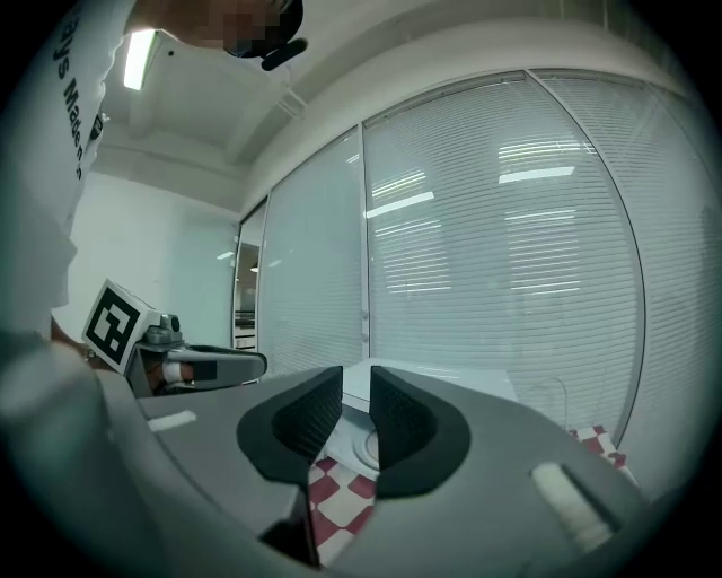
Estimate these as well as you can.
Which is closest to the camera between the surface at 314,245 and the surface at 476,225? Answer: The surface at 476,225.
Checking: how far is the surface at 234,379 from my camera right now? Roughly is fine. Answer: Looks like 5 inches.
What distance separates the surface at 234,379 from the surface at 262,159? Roughly is fine. Answer: Around 124 inches, point to point.
The surface at 315,211 is how far from the camera? Roughly is fine. Answer: It's about 42 inches away.
